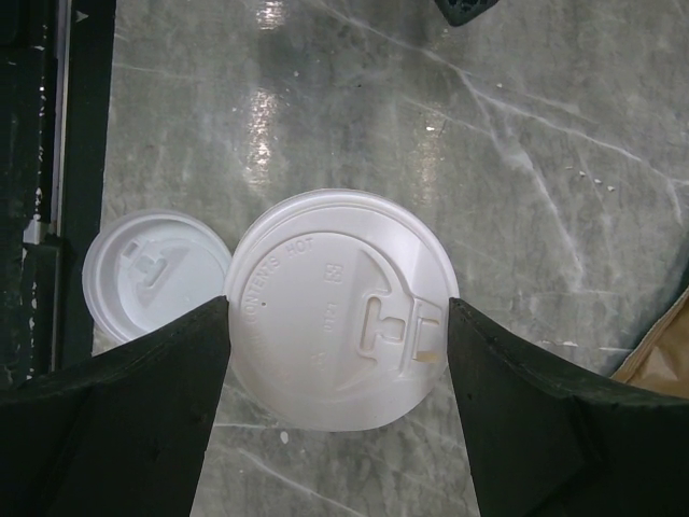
The spot at [439, 55] has a depth from the camera of 26.0 cm.
The real-world distance between the spot at [206, 21] and the spot at [439, 55] is approximately 14.7 cm.
The distance between the lens and the spot at [101, 147] is 27.3 cm.
The spot at [206, 21] lies at roughly 26.2 cm from the camera.
The spot at [118, 464] has a depth from the camera of 7.8 cm.
